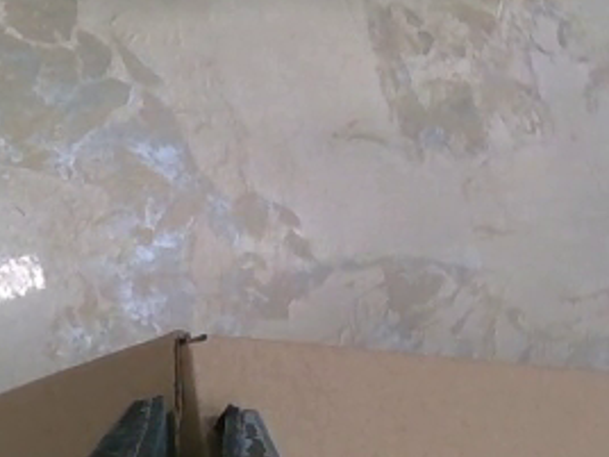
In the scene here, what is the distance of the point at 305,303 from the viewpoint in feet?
1.153

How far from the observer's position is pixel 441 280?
1.356ft

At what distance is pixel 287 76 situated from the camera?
38.3 cm

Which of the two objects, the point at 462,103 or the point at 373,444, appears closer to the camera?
the point at 373,444

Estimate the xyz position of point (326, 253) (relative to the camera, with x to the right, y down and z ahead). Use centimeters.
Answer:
(0.8, 1.1, 36.8)

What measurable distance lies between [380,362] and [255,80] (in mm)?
212

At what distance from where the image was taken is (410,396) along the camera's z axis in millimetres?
180

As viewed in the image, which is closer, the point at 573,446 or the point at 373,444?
the point at 373,444

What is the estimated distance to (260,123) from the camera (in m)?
0.364

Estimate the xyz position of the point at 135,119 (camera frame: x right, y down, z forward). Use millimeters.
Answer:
(-62, -39, 321)

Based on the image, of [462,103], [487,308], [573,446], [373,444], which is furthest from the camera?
[462,103]

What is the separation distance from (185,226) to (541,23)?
0.315 metres

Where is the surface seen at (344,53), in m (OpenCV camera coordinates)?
(0.017, -0.080, 0.412)

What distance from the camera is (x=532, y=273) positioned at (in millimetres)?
466

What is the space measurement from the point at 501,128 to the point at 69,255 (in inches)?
10.85

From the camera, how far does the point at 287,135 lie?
0.372 metres

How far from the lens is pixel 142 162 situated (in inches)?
12.47

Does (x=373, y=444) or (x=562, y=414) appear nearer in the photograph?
(x=373, y=444)

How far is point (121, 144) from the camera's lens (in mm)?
314

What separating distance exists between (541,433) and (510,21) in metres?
0.363

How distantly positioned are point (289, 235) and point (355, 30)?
0.393 ft

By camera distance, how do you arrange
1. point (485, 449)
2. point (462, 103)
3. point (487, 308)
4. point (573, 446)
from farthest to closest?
point (462, 103) → point (487, 308) → point (573, 446) → point (485, 449)

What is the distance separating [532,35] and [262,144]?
0.245 m
